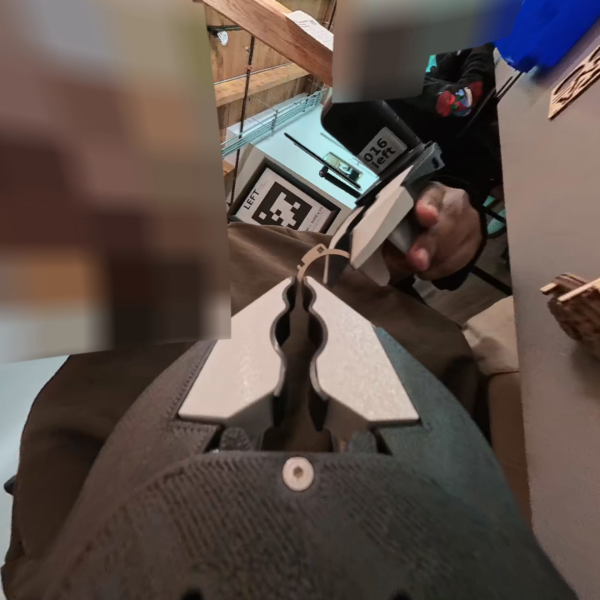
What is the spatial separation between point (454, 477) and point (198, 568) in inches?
1.98

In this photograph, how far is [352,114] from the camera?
0.216 meters

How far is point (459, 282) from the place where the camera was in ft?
0.861

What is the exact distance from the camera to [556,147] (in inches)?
10.59

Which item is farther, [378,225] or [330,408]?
[378,225]

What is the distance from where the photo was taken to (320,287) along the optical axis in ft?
0.391

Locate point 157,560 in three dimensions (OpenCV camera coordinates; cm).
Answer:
(-2.2, 4.1, 4.0)

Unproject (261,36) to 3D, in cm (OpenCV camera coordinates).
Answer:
(-25.5, -175.9, 167.8)

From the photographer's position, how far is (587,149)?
0.733 ft

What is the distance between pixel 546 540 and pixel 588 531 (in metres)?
0.017

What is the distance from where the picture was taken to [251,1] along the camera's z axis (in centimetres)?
157.5

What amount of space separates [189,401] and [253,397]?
0.056ft

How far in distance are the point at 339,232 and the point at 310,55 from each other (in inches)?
81.51

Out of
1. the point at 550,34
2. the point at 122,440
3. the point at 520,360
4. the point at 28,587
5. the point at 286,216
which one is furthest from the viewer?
the point at 286,216

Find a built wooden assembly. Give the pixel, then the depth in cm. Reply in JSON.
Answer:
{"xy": [577, 308], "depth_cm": 11.5}

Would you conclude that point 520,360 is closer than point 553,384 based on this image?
No

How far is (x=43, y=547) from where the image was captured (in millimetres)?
189

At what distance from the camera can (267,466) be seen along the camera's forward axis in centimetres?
5.1
